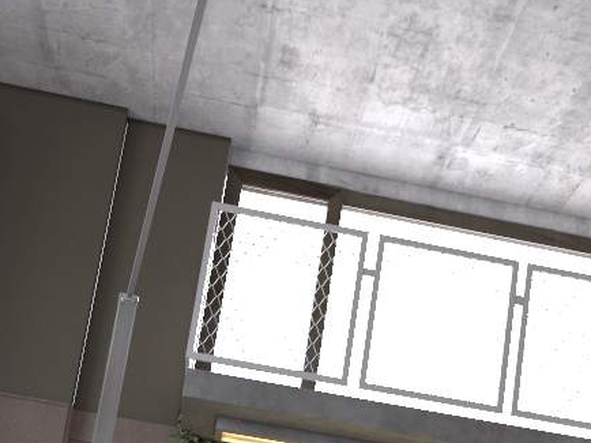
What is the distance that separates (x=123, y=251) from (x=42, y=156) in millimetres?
757

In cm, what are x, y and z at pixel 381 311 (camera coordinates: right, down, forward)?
(57, 58, 797)

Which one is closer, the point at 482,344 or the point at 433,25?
the point at 433,25

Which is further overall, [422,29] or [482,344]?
[482,344]

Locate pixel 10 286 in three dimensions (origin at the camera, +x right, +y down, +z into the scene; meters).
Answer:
(-1.73, 0.41, 7.49)

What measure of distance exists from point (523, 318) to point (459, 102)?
1.34 m

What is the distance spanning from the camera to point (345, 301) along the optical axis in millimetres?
7964

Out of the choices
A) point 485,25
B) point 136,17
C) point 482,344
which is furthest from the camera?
point 482,344

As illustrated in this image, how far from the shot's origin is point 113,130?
26.2 ft

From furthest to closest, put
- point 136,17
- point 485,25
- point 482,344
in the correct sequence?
point 482,344, point 136,17, point 485,25

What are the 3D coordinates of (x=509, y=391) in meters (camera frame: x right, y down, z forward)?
(1.41, 1.10, 7.82)

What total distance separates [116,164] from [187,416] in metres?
1.82

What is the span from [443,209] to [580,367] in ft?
4.66

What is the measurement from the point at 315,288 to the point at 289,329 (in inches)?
13.2

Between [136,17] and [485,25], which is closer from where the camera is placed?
[485,25]

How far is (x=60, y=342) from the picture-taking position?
290 inches

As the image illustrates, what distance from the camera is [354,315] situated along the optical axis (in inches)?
269

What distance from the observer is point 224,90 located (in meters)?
7.69

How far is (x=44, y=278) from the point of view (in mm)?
7532

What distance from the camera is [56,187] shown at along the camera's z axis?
7.79 metres

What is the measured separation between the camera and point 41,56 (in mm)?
7699

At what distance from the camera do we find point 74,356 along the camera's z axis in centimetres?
735

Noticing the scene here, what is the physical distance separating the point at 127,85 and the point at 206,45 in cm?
77
